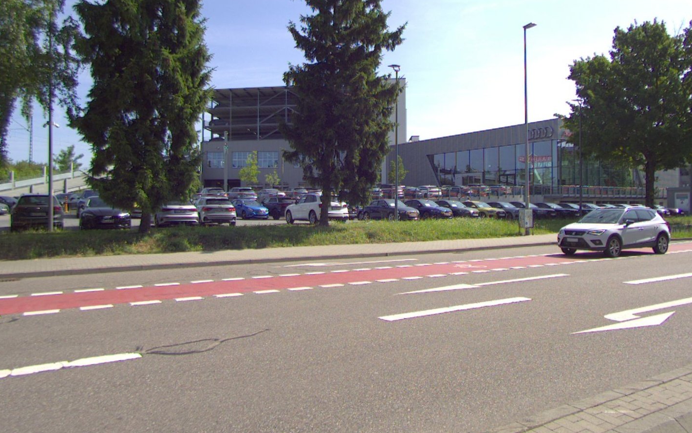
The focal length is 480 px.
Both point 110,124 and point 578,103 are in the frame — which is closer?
point 110,124

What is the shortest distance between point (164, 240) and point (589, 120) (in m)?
33.6

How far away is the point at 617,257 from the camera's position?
14011mm

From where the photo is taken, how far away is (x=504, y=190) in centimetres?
5537

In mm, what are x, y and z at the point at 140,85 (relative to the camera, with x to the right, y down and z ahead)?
(-6438, -3933, 14602)

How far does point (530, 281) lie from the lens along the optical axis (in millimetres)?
9414

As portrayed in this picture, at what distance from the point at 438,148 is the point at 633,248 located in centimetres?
6218

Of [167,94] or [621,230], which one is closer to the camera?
[167,94]

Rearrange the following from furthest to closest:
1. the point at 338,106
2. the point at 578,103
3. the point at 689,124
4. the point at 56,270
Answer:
the point at 578,103 → the point at 689,124 → the point at 338,106 → the point at 56,270

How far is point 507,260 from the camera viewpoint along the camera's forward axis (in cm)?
1327

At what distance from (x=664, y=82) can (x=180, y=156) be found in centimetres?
2956

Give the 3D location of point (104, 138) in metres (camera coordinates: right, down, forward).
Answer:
(-7.74, -2.39, 14.95)

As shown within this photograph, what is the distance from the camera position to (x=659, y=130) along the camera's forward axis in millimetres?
30177

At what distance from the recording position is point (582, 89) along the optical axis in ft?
113

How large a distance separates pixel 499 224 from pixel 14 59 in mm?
21739

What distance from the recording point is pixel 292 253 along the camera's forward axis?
14.8 metres

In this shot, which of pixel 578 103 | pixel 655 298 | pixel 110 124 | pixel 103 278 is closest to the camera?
pixel 655 298

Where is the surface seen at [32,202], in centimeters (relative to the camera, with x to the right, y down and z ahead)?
(-1190, -52, 1771)

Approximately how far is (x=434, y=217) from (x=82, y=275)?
1826cm

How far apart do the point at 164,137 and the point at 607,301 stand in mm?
14016

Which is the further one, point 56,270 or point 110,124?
point 110,124

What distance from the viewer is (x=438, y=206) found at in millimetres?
29355

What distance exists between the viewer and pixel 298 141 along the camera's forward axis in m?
20.1
